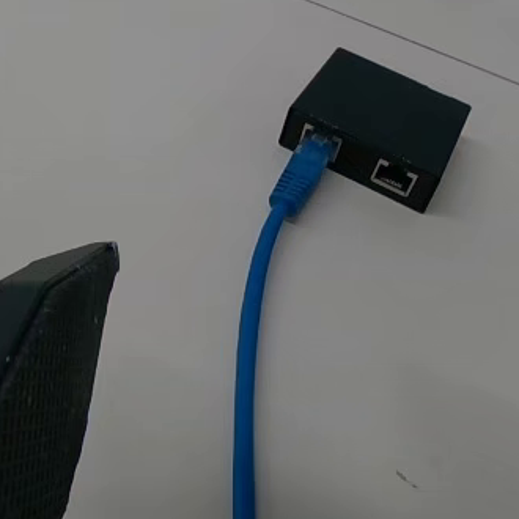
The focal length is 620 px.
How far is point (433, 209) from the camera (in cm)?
21.5
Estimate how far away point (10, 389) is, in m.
0.06
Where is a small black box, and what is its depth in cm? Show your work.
Position in the image: (398, 129)
Edge pixels: (302, 93), (446, 159)
Apparent size = sqrt((446 - 302)^2 + (159 - 93)^2) = 158 px
True size: about 5.3 cm
Distance from the camera = focal length * true size / apparent size = 620 * 5.3 / 158 = 20.8 cm
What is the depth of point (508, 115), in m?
0.27
